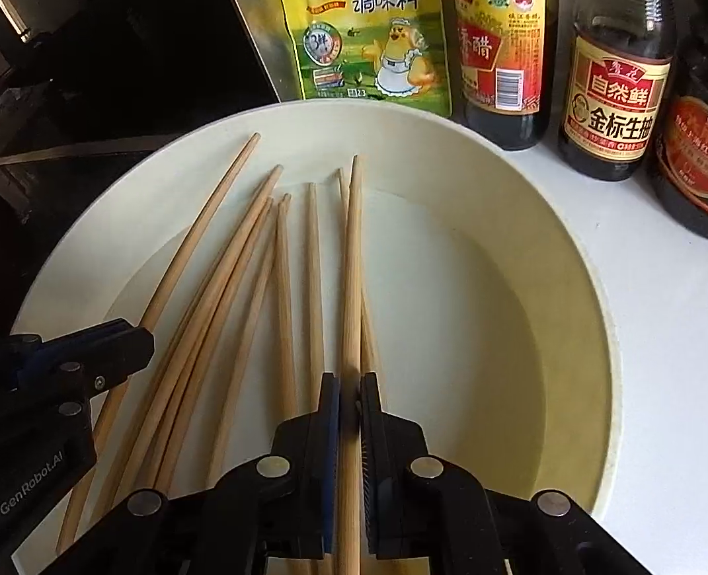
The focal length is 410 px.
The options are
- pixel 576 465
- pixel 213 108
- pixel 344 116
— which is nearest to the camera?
pixel 576 465

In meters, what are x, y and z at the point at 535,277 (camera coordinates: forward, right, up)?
(0.159, 0.076, 0.005)

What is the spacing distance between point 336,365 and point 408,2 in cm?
24.6

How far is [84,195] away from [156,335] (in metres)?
0.277

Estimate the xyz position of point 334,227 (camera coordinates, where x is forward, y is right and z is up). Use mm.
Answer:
(224, -11, 34)

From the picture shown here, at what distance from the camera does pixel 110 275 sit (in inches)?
9.11

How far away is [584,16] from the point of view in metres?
0.161

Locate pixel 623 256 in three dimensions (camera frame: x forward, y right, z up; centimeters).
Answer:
(20.4, 16.1, 1.9)

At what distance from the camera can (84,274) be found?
0.216 m

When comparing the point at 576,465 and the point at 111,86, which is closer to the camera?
the point at 576,465

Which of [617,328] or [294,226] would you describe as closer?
[617,328]

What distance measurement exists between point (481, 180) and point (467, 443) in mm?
113

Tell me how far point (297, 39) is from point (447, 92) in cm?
12.6

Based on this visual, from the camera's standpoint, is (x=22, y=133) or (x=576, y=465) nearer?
(x=576, y=465)

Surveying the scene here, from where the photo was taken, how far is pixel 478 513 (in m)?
0.063

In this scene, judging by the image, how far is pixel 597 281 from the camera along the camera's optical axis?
0.116 meters

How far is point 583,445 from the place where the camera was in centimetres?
10.7

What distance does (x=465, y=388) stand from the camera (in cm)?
16.6

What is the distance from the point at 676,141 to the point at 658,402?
6.07 inches

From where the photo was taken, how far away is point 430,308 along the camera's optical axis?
0.188m

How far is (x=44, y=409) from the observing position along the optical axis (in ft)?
0.274

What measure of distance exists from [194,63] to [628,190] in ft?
1.105

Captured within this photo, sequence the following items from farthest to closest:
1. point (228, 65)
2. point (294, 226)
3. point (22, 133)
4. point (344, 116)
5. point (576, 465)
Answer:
point (22, 133) > point (228, 65) > point (294, 226) > point (344, 116) > point (576, 465)
